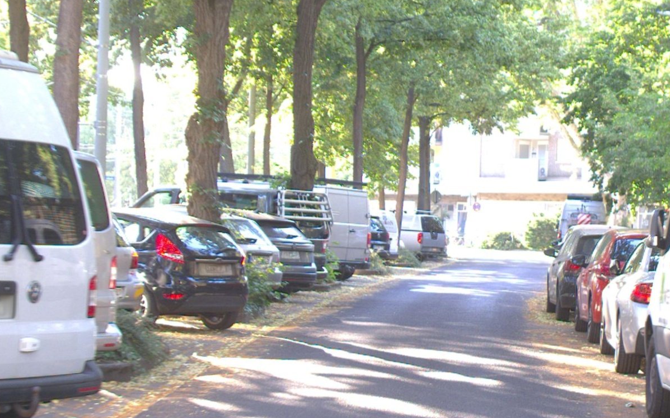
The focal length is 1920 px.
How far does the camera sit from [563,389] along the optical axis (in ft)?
56.8

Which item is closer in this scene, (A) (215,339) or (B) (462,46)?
(A) (215,339)

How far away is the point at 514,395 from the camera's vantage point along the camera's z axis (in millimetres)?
16570

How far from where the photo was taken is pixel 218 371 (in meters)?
18.4

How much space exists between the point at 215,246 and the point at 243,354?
324 centimetres

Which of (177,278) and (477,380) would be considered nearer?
(477,380)

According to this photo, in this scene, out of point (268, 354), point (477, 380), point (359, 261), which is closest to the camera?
point (477, 380)

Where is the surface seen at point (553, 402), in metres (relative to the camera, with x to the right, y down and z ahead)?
(1.85, 1.62, 16.14)

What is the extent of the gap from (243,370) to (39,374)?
6.83m

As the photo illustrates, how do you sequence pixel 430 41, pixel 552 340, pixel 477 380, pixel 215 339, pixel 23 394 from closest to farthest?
pixel 23 394 < pixel 477 380 < pixel 215 339 < pixel 552 340 < pixel 430 41

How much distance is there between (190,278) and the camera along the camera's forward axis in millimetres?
23360

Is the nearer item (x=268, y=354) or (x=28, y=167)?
(x=28, y=167)

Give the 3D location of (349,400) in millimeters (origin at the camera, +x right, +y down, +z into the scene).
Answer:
(117, 1567, 15698)

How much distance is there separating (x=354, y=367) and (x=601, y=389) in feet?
9.26

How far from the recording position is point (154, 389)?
53.5ft

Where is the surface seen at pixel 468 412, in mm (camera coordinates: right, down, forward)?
(1045, 1587, 15013)

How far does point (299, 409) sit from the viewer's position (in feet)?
48.9

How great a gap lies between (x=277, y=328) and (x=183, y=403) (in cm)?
1002

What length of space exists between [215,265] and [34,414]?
1187cm

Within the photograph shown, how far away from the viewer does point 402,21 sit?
51.4 m

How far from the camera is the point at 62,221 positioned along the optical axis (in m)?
12.0

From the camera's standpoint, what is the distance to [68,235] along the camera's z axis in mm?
11968

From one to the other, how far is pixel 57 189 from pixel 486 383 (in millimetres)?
6653
